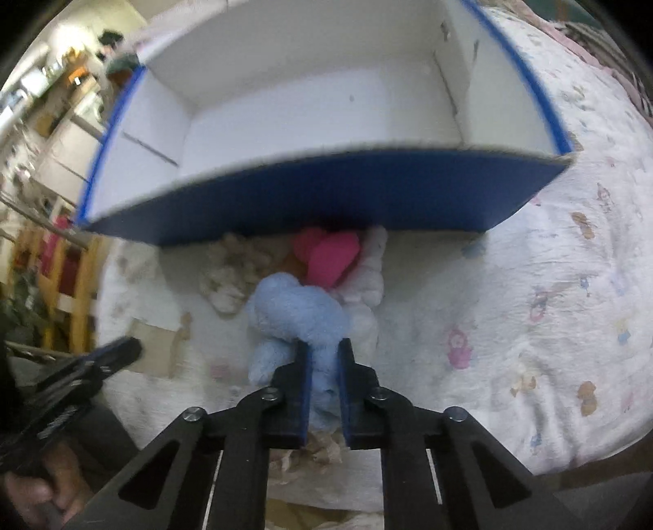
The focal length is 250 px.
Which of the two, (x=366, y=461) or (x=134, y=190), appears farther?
(x=134, y=190)

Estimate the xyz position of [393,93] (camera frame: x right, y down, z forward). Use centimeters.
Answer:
(6.5, -18.1, 18.3)

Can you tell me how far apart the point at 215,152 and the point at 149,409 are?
0.955 ft

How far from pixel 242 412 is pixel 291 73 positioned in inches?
12.93

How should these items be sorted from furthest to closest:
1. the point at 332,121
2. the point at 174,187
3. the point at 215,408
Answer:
the point at 332,121, the point at 215,408, the point at 174,187

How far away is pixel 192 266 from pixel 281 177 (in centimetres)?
17.5

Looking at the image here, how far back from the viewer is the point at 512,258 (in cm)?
14.3

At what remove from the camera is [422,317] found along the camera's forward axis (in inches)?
6.06

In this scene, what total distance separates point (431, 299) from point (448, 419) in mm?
102

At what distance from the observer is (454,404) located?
13.0cm

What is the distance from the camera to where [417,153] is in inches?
2.56

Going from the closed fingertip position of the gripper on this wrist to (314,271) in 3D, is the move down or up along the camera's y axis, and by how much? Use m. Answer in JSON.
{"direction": "up", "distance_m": 0.043}

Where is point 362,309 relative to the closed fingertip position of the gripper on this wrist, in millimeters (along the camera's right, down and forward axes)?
(20, -21, 11)

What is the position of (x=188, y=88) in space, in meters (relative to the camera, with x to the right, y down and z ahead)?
(-0.184, -0.262, 0.224)

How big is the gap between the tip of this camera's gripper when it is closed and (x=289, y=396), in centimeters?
5.0

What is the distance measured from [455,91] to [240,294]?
25.5cm

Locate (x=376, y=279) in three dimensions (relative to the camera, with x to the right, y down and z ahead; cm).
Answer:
(3.2, -0.2, 15.4)

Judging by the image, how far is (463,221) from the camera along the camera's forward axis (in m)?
0.136

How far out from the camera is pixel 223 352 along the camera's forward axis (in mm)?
187

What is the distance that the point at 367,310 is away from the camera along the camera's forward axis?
0.140 metres

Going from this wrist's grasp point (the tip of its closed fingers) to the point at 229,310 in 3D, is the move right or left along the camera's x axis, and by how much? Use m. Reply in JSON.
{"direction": "left", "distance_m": 0.072}

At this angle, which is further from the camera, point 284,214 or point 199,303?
point 199,303

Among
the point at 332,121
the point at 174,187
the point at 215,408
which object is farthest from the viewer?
the point at 332,121

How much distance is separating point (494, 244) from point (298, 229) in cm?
14.5

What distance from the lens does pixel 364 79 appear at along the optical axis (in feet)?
0.632

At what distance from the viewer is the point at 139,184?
0.207 meters

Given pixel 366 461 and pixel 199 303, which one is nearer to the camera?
pixel 366 461
